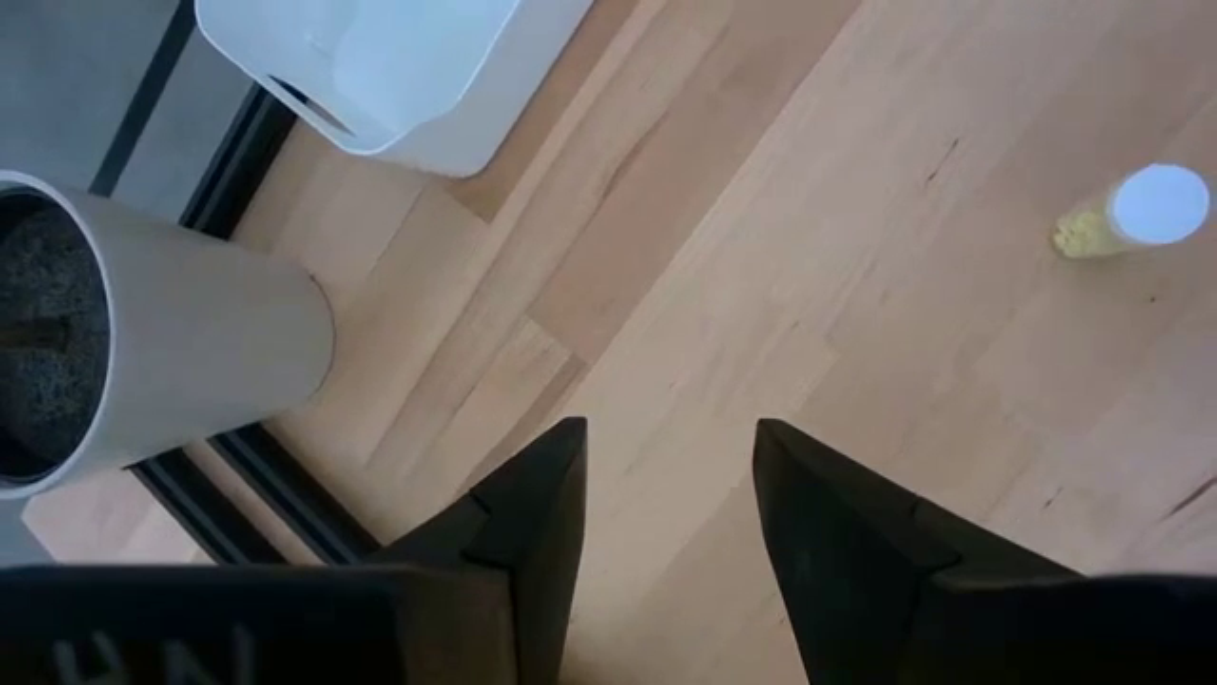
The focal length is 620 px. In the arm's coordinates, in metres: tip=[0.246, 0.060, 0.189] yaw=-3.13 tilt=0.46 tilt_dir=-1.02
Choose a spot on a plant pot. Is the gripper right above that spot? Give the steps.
Plant pot: pixel (183, 326)
Where the gripper would land: (736, 405)
Gap right in the picture ≈ -0.228 m
Gap up in the picture ≈ 0.036 m
Picture right, in the arm's axes = (cos(yaw), sin(yaw)) = (cos(-3.13), sin(-3.13)) = (-1.000, -0.012)
Picture up, in the arm's axes = (-sin(yaw), cos(yaw)) = (0.012, -1.000)
Move = gap right × picture right + gap up × picture up = -0.228 × (-1.000, -0.012) + 0.036 × (0.012, -1.000) = (0.228, -0.033) m
Goal = tip + move = (0.246, 0.060) + (0.228, -0.033) = (0.474, 0.027) m
Length of the move = √(0.228² + (-0.033)²) = 0.230 m
Lined up (within 0.02 m)? 0.230 ≥ 0.02, so no
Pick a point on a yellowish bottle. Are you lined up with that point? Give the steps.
Yellowish bottle: pixel (1151, 210)
Where the gripper would land: (736, 405)
Gap right in the picture ≈ 0.143 m
Gap up in the picture ≈ 0.070 m
Picture right, in the arm's axes = (cos(yaw), sin(yaw)) = (cos(-3.13), sin(-3.13)) = (-1.000, -0.012)
Picture up, in the arm's axes = (-sin(yaw), cos(yaw)) = (0.012, -1.000)
Move = gap right × picture right + gap up × picture up = 0.143 × (-1.000, -0.012) + 0.070 × (0.012, -1.000) = (-0.142, -0.072) m
Goal = tip + move = (0.246, 0.060) + (-0.142, -0.072) = (0.104, -0.012) m
Length of the move = √((-0.142)² + (-0.072)²) = 0.159 m
Lined up (within 0.02 m)? 0.159 ≥ 0.02, so no
